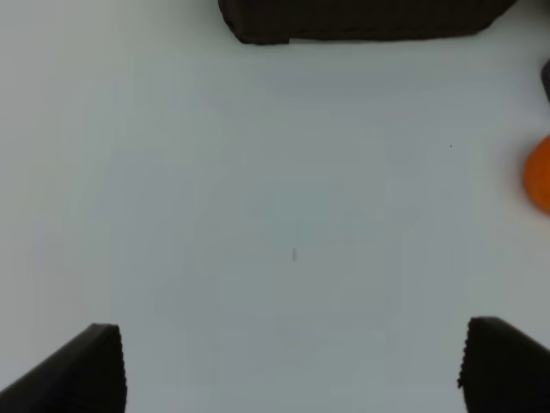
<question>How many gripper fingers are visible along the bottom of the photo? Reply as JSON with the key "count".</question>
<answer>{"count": 2}</answer>
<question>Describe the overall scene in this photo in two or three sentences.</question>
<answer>The view looks down on a plain, pale surface that is mostly empty. A dark brown object with a straight lower edge is cut off at the top, and part of a round orange object shows at the right edge. Two dark gripper fingers reach in from the bottom corners.</answer>
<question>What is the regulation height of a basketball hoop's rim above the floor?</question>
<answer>A regulation basketball rim is 10 feet (about 3.05 metres) above the floor.</answer>
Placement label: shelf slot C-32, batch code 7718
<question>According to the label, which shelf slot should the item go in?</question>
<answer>Slot C-32</answer>
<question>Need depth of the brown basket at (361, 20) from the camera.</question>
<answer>approximately 44.3 cm</answer>
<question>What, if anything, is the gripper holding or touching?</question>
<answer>Nothing; it is empty</answer>
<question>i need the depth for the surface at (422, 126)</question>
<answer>approximately 45.9 cm</answer>
